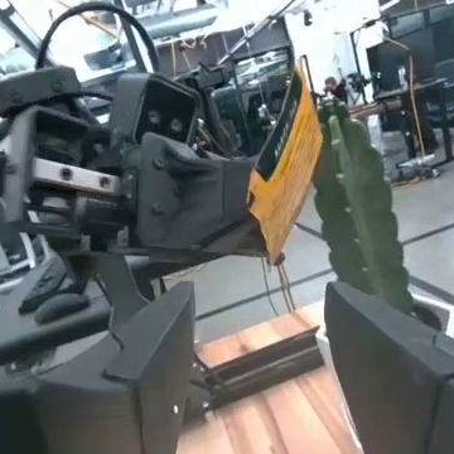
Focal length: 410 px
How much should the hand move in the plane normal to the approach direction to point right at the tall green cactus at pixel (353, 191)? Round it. It's 10 cm to the right and 4 cm down.
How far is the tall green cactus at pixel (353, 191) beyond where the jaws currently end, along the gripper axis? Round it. Something like 26 cm.
